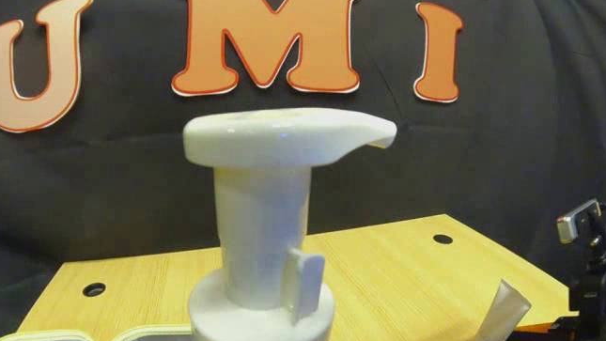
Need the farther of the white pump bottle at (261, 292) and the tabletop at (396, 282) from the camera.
The tabletop is the farther one.
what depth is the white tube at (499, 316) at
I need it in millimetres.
Maybe 284 millimetres.
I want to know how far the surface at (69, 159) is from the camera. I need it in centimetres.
Around 46 centimetres.
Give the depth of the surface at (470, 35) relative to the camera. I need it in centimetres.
The surface at (470, 35) sits about 70 centimetres away.
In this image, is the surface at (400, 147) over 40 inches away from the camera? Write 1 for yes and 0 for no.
0
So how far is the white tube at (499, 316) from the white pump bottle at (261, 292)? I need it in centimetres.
Estimated: 38 centimetres.
